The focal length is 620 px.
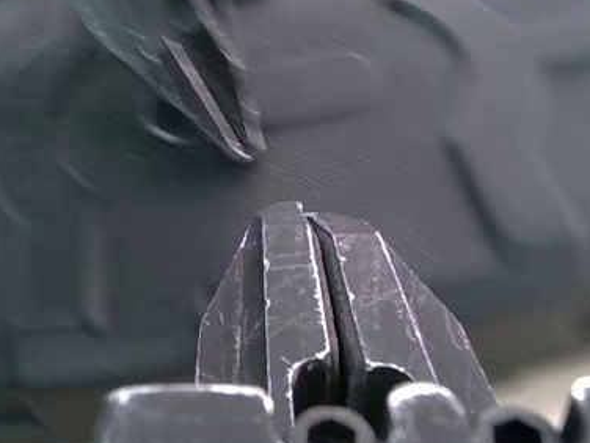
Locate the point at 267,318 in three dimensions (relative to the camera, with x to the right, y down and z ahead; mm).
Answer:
(-3, 11, 69)

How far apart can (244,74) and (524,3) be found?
8.3cm

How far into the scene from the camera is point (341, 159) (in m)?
0.148

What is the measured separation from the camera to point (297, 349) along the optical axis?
65 millimetres

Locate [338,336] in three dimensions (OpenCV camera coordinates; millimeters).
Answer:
(5, 13, 70)

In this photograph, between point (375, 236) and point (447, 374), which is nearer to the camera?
point (447, 374)

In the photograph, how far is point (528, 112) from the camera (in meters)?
0.155

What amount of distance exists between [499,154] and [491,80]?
0.081 ft

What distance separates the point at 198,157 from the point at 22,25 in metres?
0.076

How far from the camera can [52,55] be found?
169mm

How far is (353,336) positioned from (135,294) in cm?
7.3

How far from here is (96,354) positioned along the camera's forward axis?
0.123m

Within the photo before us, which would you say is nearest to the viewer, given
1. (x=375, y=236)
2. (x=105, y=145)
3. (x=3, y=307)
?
(x=375, y=236)

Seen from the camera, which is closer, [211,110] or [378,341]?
[378,341]

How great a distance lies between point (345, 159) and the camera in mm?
148

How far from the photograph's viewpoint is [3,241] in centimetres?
13.6

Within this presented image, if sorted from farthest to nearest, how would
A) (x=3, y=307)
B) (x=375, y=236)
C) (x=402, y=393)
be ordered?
(x=3, y=307) > (x=375, y=236) > (x=402, y=393)

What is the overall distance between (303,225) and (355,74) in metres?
0.090

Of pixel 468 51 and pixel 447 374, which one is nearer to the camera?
pixel 447 374

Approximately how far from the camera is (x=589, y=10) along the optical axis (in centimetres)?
17.7

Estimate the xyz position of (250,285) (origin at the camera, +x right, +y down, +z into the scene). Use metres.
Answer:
(-0.005, 0.008, 0.076)

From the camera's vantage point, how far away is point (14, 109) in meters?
0.159
